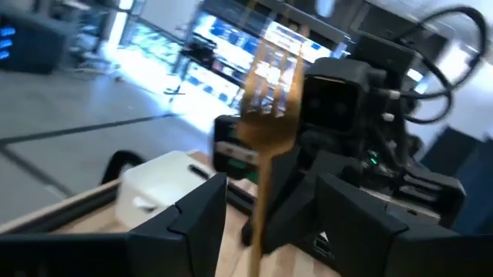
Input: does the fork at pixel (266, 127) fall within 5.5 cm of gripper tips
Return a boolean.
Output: True
